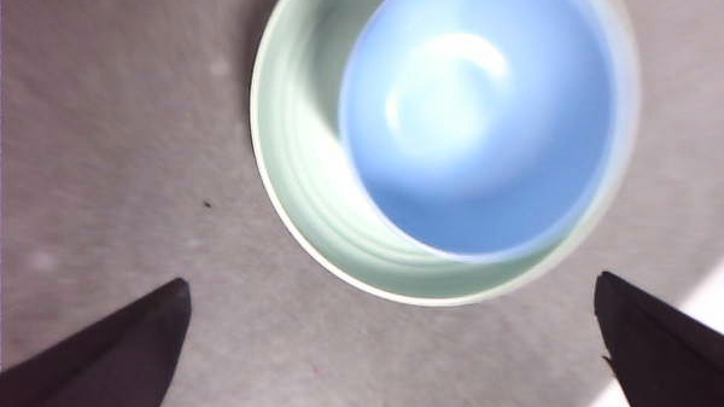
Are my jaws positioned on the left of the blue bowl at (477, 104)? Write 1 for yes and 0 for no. 1
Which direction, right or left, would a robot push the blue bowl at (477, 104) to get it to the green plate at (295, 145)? Left
